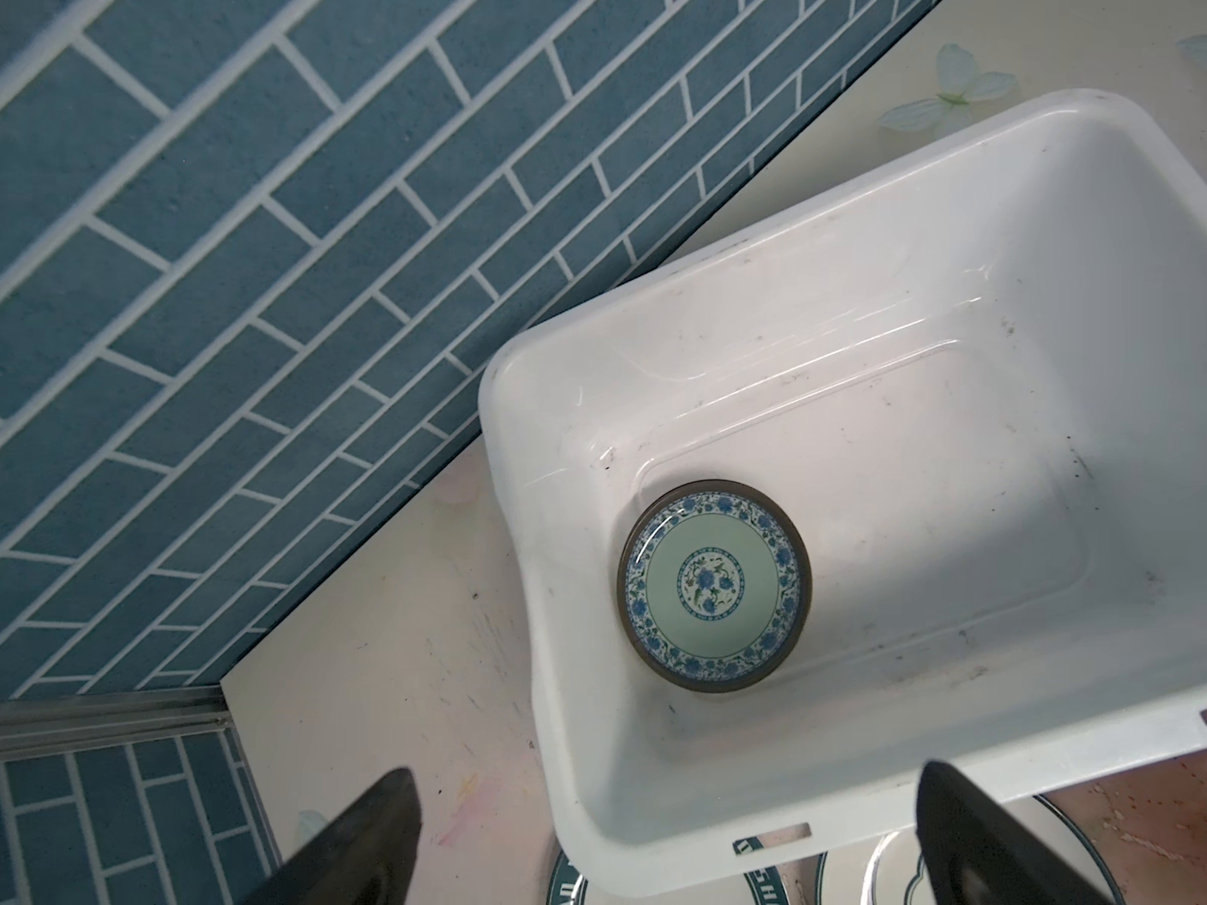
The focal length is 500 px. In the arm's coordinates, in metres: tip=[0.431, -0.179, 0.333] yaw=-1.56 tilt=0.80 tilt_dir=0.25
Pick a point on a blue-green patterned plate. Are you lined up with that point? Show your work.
Blue-green patterned plate: pixel (711, 563)
Where the gripper would land if it went straight down: (755, 695)
Error right in the picture ≈ -0.029 m
Error up in the picture ≈ 0.093 m
Picture right, in the arm's axes = (cos(yaw), sin(yaw)) = (cos(-1.56), sin(-1.56)) = (0.011, -1.000)
Picture up, in the arm's axes = (-sin(yaw), cos(yaw)) = (1.000, 0.011)
Move = error right · picture right + error up · picture up = -0.029 · (0.011, -1.000) + 0.093 · (1.000, 0.011) = (0.093, 0.030) m
New position = tip + move = (0.431, -0.179) + (0.093, 0.030) = (0.524, -0.149) m
Length of the move = √(0.093² + 0.030²) = 0.098 m
Lined up (within 0.02 m)? 0.098 ≥ 0.02, so no
